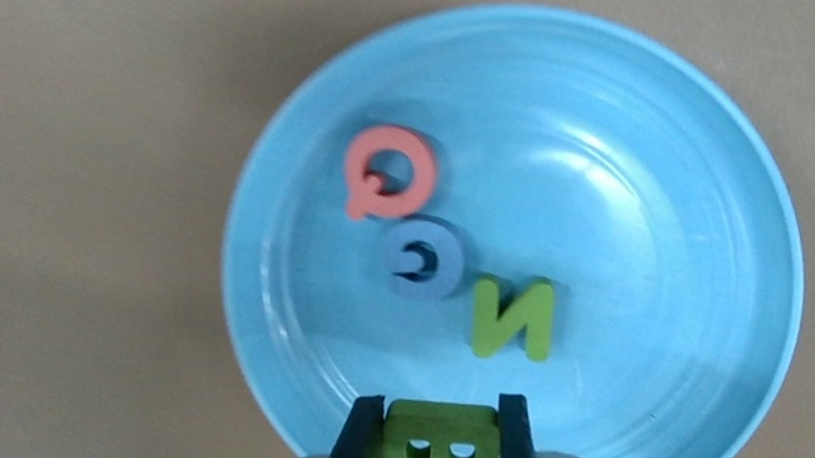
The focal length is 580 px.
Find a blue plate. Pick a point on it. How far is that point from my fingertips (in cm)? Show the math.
Where the fingertips would meet: pixel (439, 427), depth ≈ 16.4 cm
Blue plate: pixel (604, 172), depth ≈ 20.3 cm
Ahead = object depth − fingertip depth = 20.3 − 16.4 = 3.9 cm
Right of the fingertips ≈ 5.5 cm
Down from the fingertips ≈ -7.5 cm
Straight-line distance = √(ahead² + right² + down²) = √(3.9² + 5.5² + (-7.5)²) = 10.1 cm
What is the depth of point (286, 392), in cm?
21.7
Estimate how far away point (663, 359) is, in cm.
21.4
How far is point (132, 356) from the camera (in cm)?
24.0
